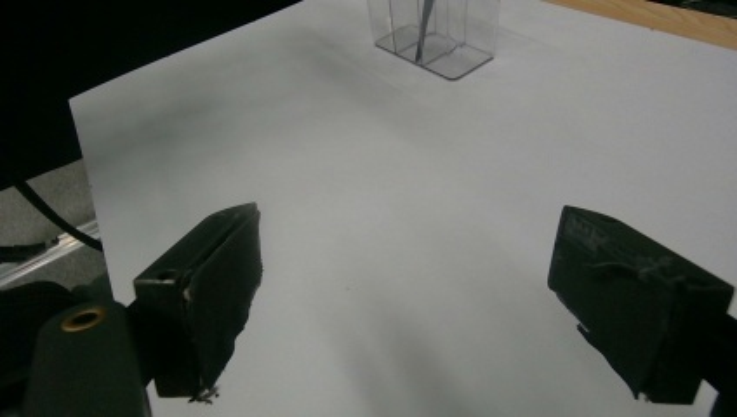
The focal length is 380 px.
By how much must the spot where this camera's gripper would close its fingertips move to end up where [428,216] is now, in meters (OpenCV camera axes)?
(0.031, -0.001, 0.139)

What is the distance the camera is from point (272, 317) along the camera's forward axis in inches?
8.79

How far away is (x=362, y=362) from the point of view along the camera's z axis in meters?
0.197

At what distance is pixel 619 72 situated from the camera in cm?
31.8

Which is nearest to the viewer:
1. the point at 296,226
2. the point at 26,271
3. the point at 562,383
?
the point at 562,383

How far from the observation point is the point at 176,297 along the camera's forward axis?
6.4 centimetres

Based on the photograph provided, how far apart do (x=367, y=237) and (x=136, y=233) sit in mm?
183

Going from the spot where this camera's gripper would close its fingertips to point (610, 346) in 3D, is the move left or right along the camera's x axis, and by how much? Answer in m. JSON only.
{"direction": "right", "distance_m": 0.038}

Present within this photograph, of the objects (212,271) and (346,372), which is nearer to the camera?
(212,271)

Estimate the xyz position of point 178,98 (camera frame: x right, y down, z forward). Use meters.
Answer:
(-0.210, -0.122, 0.416)

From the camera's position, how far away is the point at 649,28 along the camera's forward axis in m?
0.354

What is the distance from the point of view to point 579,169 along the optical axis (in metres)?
0.256

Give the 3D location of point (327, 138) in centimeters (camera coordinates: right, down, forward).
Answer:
(-3.5, -6.0, 32.4)

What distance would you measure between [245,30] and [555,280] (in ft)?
1.750

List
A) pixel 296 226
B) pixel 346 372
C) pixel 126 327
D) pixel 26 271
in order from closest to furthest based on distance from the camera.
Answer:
pixel 126 327, pixel 346 372, pixel 296 226, pixel 26 271

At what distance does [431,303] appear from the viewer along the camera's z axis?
0.211m

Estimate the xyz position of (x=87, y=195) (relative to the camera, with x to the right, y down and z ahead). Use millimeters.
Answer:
(-1016, -45, 1360)

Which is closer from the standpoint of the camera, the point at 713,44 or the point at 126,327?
the point at 126,327

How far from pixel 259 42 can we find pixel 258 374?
16.10 inches

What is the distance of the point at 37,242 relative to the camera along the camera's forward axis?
1.240 metres

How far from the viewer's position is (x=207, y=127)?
0.367m

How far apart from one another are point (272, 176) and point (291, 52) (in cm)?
20.7

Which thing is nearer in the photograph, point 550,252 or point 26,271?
point 550,252

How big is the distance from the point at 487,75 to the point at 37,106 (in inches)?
38.30

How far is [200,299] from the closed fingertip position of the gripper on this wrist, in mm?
60

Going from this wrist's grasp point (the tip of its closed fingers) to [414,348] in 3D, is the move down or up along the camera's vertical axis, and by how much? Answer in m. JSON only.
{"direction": "down", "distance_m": 0.067}

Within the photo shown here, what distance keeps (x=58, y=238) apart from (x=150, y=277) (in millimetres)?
1499
